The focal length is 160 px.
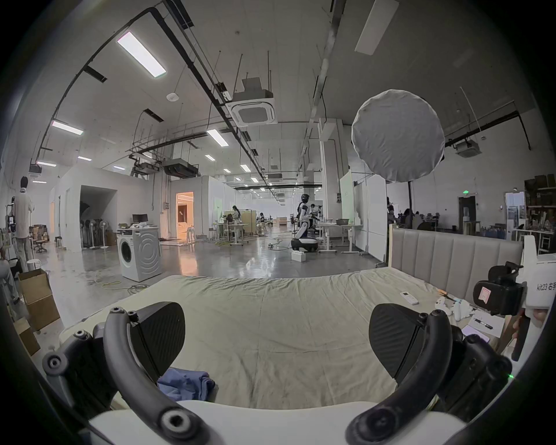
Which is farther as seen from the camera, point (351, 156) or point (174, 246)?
point (351, 156)

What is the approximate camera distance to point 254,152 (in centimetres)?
863.2

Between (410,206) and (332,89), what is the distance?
5.01 meters

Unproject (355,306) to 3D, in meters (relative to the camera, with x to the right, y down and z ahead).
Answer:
(0.400, 0.433, 0.730)

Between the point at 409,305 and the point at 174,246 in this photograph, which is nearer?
the point at 409,305

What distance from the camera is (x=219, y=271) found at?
291.4cm

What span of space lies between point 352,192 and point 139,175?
898.0 cm

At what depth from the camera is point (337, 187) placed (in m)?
6.13

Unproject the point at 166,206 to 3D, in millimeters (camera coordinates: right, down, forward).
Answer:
(-5372, -806, 6713)

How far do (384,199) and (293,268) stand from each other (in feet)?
7.05

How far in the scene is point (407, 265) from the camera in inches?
38.83

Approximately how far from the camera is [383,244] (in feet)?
8.85

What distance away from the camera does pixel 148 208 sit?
6.26m

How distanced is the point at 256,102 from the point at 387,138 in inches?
109.36

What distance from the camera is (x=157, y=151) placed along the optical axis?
5.96 metres

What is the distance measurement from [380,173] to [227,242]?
18.405ft

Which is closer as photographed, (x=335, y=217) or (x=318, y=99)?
(x=318, y=99)

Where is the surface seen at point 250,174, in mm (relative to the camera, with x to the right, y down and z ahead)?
(-1432, -2546, 8316)

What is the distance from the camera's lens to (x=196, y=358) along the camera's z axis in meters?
0.39

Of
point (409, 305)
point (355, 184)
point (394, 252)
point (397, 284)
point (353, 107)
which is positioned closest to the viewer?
point (409, 305)

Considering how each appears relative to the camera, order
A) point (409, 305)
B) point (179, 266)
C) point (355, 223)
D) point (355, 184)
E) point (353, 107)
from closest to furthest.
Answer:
point (409, 305) → point (179, 266) → point (355, 223) → point (355, 184) → point (353, 107)

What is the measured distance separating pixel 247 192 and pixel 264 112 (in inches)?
206.08

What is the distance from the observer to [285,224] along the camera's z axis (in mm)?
7892
